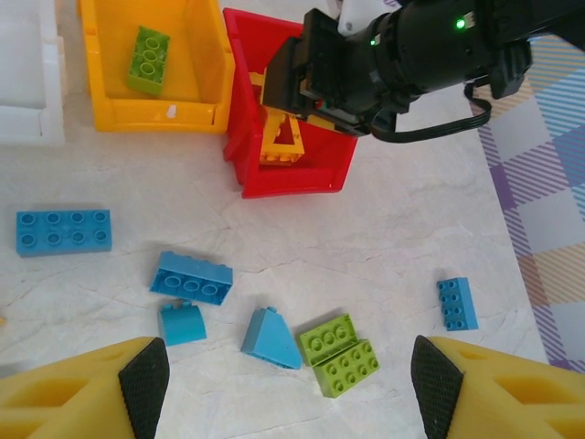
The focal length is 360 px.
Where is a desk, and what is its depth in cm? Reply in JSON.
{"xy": [393, 248], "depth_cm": 45.5}
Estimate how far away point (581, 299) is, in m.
0.557
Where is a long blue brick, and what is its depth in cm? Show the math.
Position in the image: (64, 231)
Edge pixels: (63, 210), (64, 253)
Apparent size = sqrt((64 - 63)^2 + (253 - 210)^2) = 43 px
Real size: about 3.4 cm
Distance = focal length * real size / apparent size = 360 * 3.4 / 43 = 28.5 cm
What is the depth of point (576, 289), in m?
0.564
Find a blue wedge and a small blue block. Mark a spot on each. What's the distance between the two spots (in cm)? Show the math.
Blue wedge: pixel (271, 339), depth: about 31.2 cm
Small blue block: pixel (457, 305), depth: about 44.2 cm
Difference across the image: about 22.4 cm
Depth difference = 44.2 - 31.2 = 13.0 cm
Straight-line distance = sqrt(difference across the image^2 + depth difference^2) = sqrt(22.4^2 + 13.0^2) = 25.9 cm
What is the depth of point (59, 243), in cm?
27.1
